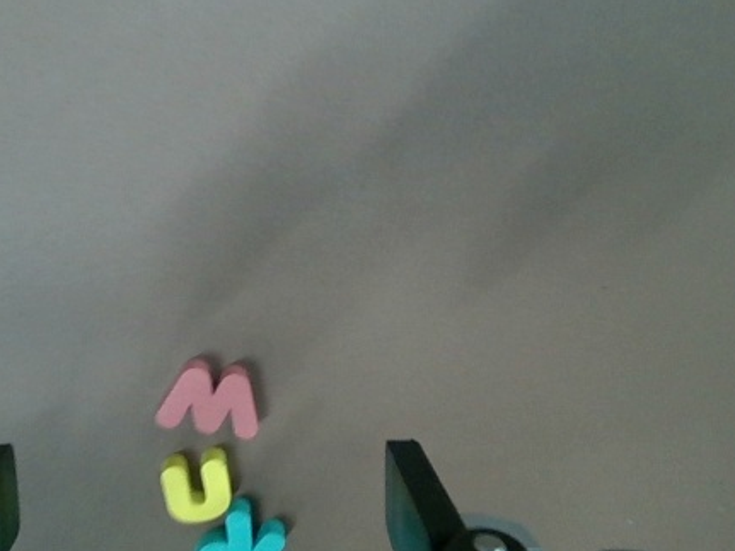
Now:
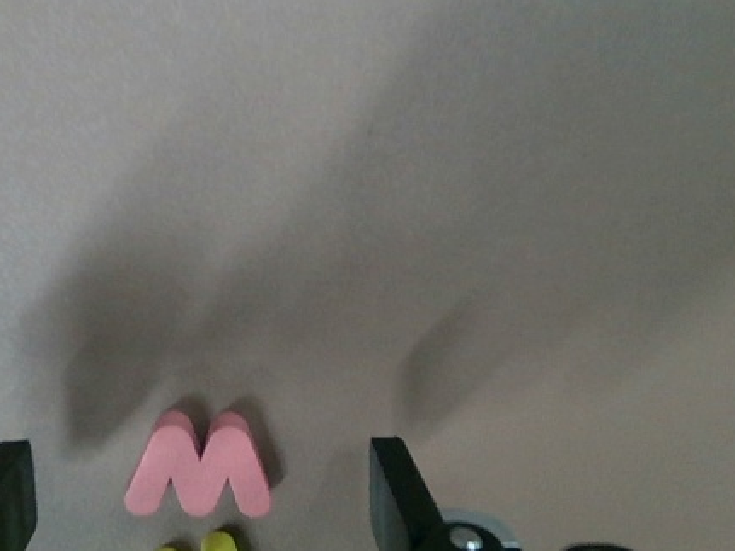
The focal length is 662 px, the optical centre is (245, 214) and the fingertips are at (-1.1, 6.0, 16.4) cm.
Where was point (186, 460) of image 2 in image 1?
[203, 393]
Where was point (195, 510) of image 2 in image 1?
[204, 429]
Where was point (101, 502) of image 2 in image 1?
[137, 416]
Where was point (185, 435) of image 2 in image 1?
[205, 375]
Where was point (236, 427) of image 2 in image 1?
[242, 374]
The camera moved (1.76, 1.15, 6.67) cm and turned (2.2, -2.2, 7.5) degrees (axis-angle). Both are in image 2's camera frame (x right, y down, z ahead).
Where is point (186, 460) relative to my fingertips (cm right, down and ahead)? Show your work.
Match in image 1: (203, 393)
Lens distortion: small
Without the rotation = (203, 393) rotated by (-2.2, 2.2, -7.5) degrees = (254, 423)
Disparity in x = 254 - 186 = 68 px
Pixels from centre = 254 - 245 = 9 px
Depth = (focal length × move right - pixels from centre × move ahead) / disparity = (662 × 1.76 - 9 × 6.67) / 68 = (1165.12 - 60.03) / 68 = 1105.09 / 68 = 16.3 cm
Right of the camera = (x - centre x) × depth / focal length = (186 - 245) × 16.3 / 662 = -1.5 cm
Down from the camera = (y - centre y) × depth / focal length = (460 - 214) × 16.3 / 662 = 6.1 cm
From the fingertips = (right, down, depth) - fingertips = (-1.5, 6.1, 16.3) - (-1.1, 6.0, 16.4) = (-0.4, 0.1, -0.1) cm
Between the fingers? yes
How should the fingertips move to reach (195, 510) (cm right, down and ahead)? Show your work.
Match in image 1: (204, 429)
Lens distortion: small
Without the rotation = (204, 429) rotated by (-2.2, 2.2, -7.5) degrees = (259, 459)
Disparity in x = 259 - 195 = 64 px
Pixels from centre = 259 - 245 = 14 px
Depth = (focal length × move right - pixels from centre × move ahead) / disparity = (662 × 1.76 - 14 × 6.67) / 64 = (1165.12 - 93.38) / 64 = 1071.74 / 64 = 16.7 cm
Right of the camera = (x - centre x) × depth / focal length = (195 - 245) × 16.7 / 662 = -1.3 cm
Down from the camera = (y - centre y) × depth / focal length = (510 - 214) × 16.7 / 662 = 7.5 cm
From the fingertips = (right, down, depth) - fingertips = (-1.3, 7.5, 16.7) - (-1.1, 6.0, 16.4) = (-0.2, 1.5, 0.3) cm
Between the fingers? maybe
